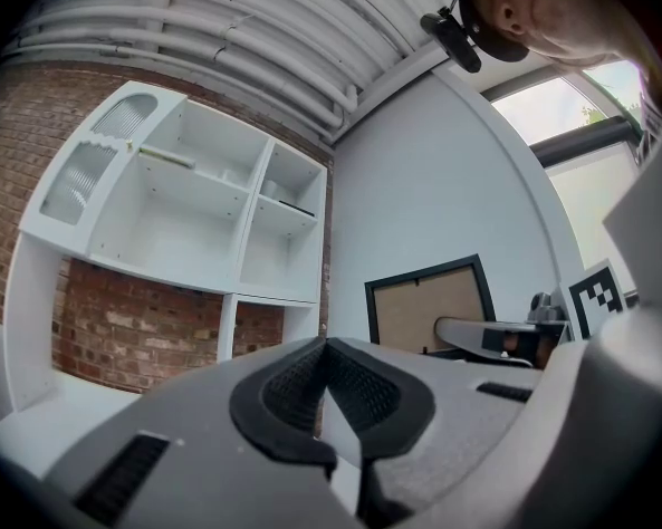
Of the spot at pixel column 240, row 165 and the spot at pixel column 216, row 124, the lower depth value goes to the spot at pixel column 216, row 124.
Seen from the camera, the spot at pixel column 223, row 133 lies at a depth of 52.2 centimetres.
From the lens, the spot at pixel column 356, row 209 is about 102.4 centimetres away.
As far as I can tell, the spot at pixel column 448, row 193 is 60.7 centimetres from the camera.
Along the camera's viewing axis, the spot at pixel column 249, row 277 is 67.2 centimetres out.
In this image, the depth of the spot at pixel column 279, row 150 is roughly 63.6 centimetres.
